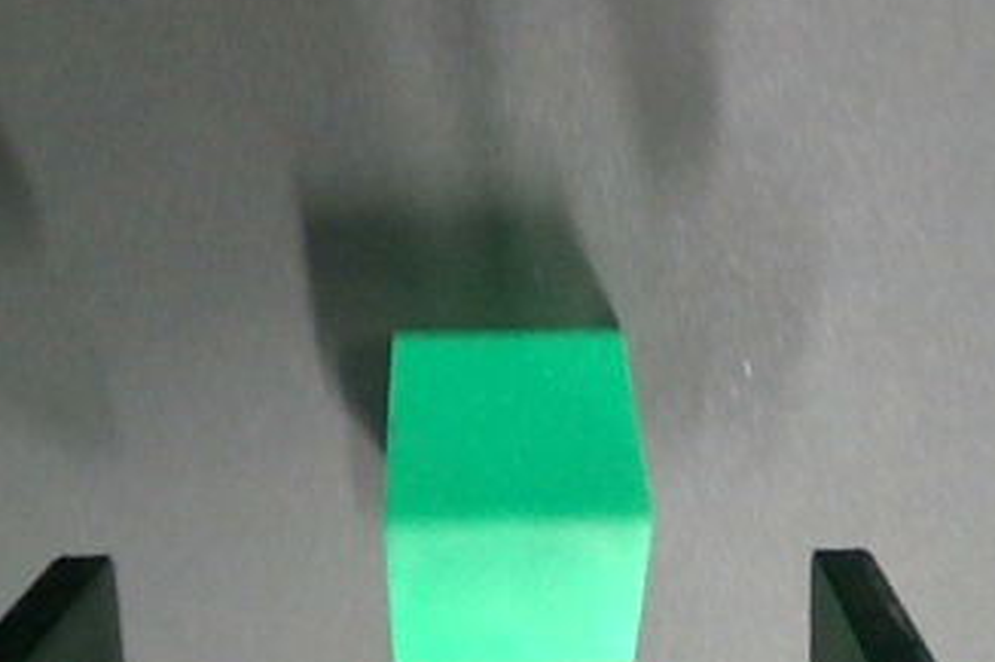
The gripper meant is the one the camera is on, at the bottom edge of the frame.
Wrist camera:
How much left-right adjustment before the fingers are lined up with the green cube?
0.007 m right
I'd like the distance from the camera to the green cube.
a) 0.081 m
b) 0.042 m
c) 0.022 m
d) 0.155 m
d
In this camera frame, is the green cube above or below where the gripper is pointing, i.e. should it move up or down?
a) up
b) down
a
